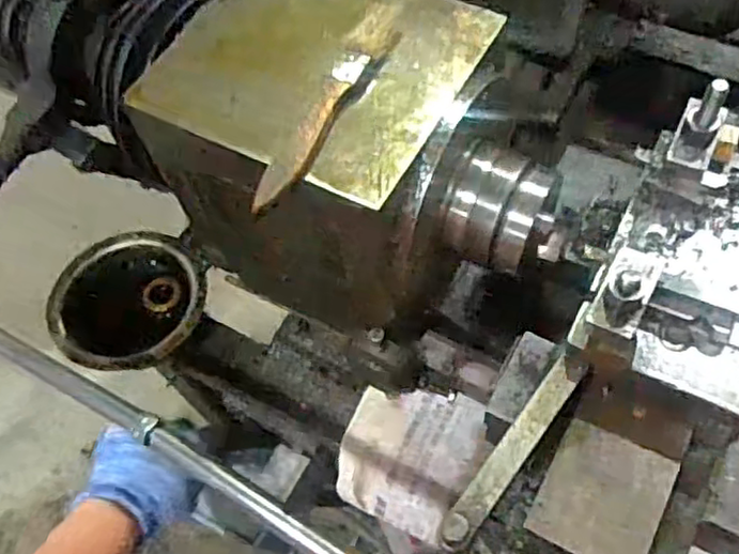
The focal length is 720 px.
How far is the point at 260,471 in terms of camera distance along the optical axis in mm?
663

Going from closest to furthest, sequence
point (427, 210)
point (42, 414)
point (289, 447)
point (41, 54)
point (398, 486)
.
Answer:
point (427, 210), point (41, 54), point (398, 486), point (289, 447), point (42, 414)

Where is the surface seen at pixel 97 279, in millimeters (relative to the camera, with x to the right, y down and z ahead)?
(-244, 2, 662)

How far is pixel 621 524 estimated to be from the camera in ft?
1.321

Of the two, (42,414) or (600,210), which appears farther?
(42,414)

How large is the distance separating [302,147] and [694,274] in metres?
0.251

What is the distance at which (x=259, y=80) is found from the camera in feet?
1.419

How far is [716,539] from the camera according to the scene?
431 millimetres

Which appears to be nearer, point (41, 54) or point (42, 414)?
point (41, 54)

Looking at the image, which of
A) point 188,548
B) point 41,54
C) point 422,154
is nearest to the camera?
point 422,154

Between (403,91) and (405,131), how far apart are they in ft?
0.088

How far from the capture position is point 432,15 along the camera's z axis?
423 millimetres

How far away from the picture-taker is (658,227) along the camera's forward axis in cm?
45.1

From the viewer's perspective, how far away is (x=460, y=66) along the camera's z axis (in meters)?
0.405

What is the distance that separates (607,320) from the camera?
15.06 inches

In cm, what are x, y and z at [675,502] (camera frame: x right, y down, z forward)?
(18.2, 13.4, 41.8)

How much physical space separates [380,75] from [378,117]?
29mm

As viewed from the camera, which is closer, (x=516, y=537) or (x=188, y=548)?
(x=516, y=537)

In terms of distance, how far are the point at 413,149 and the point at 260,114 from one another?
10.0cm

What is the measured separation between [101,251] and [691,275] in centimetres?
50.0

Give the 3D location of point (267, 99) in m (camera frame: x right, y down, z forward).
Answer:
(-0.060, -0.105, 0.429)

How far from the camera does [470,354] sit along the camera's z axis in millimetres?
493

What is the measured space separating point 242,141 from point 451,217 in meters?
0.128
